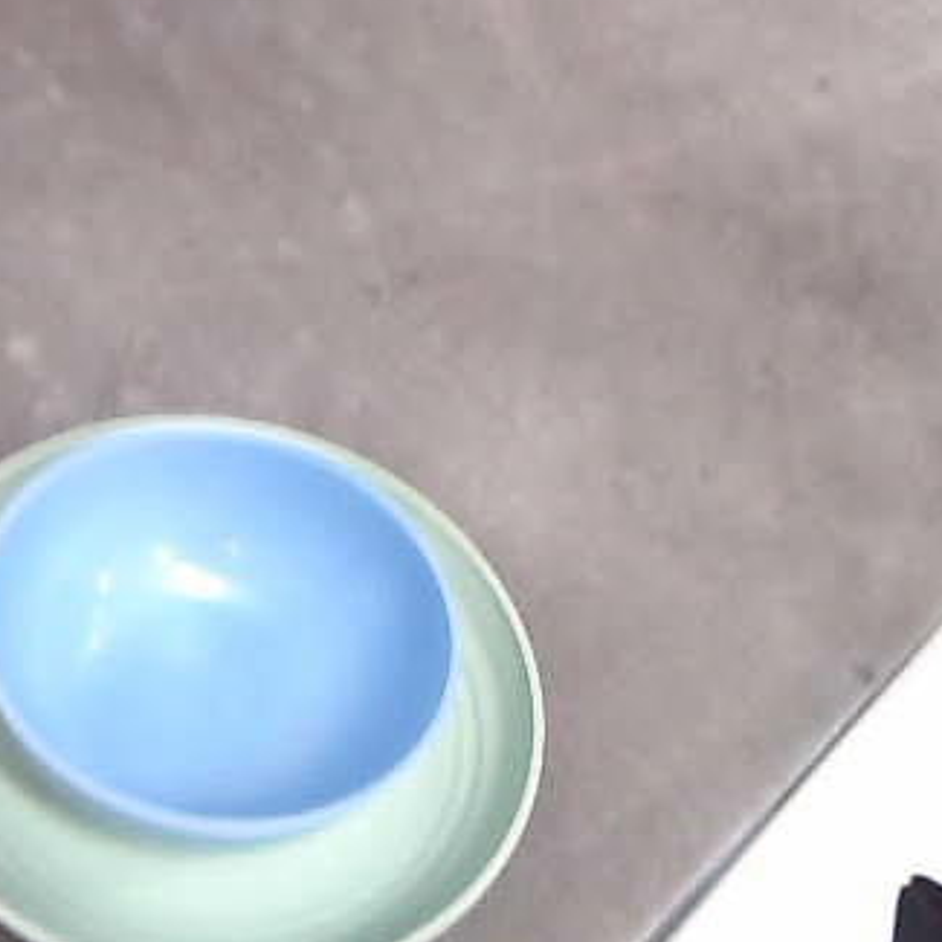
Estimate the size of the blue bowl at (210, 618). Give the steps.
Real size ≈ 13.7 cm
Edges: (72, 453), (351, 802)
Size in the image = sqrt((351 - 72)^2 + (802 - 453)^2) = 447 px
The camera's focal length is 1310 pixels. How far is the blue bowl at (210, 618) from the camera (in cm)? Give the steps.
Distance from the camera = focal length * real size / size in the image = 1310 * 13.7 / 447 = 40.1 cm
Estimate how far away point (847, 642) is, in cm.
51.2
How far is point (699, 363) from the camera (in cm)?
58.3
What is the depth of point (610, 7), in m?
0.735
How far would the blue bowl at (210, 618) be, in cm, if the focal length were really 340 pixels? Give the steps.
Distance from the camera = focal length * real size / size in the image = 340 * 13.7 / 447 = 10.4 cm
